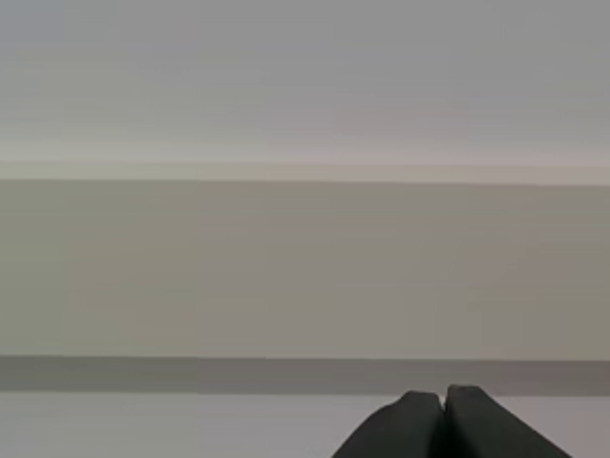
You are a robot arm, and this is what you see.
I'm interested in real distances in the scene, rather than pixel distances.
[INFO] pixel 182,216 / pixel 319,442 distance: 141 mm
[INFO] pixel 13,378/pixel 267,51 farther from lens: pixel 13,378
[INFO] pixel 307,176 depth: 379 mm
